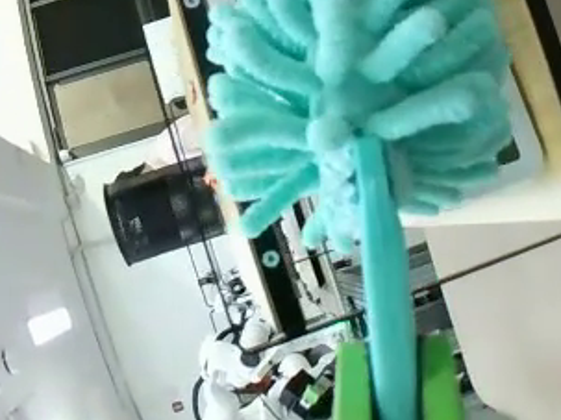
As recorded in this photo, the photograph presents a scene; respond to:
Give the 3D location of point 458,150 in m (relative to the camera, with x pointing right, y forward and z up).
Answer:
(0.040, 0.148, 0.013)

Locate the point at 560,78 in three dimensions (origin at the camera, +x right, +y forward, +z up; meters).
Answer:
(0.152, 0.343, 0.072)

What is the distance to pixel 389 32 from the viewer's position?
0.450 feet

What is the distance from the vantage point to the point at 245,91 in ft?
0.513

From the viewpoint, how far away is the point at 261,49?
151 millimetres

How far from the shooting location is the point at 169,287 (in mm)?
5152

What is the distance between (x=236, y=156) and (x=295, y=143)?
0.64 inches

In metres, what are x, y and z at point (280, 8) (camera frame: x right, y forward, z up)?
(-0.001, 0.147, 0.045)

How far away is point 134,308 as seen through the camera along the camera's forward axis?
5142 mm

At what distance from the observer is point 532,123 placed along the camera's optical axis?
371mm

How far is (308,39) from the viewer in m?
0.146

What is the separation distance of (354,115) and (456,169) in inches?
1.16

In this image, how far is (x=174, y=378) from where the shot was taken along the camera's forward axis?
16.930 feet

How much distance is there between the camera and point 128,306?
5139 mm
